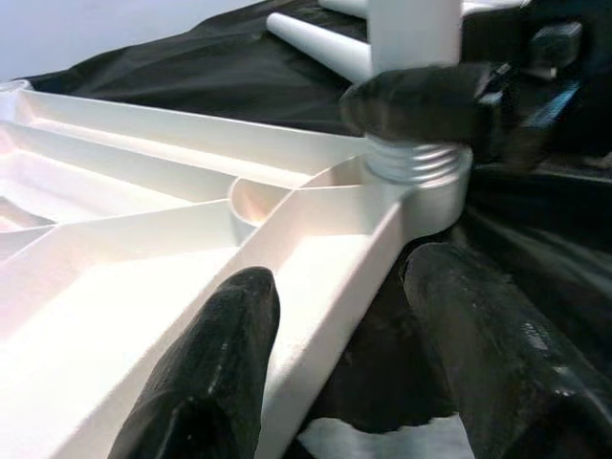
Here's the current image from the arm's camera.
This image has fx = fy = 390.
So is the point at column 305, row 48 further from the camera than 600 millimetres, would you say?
no
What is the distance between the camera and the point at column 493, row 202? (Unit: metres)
0.201 metres
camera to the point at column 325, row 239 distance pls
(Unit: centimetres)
18.3 centimetres
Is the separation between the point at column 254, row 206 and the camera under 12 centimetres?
no
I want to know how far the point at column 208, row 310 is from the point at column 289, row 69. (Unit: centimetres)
34.7 centimetres
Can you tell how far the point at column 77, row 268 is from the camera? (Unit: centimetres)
19.0 centimetres
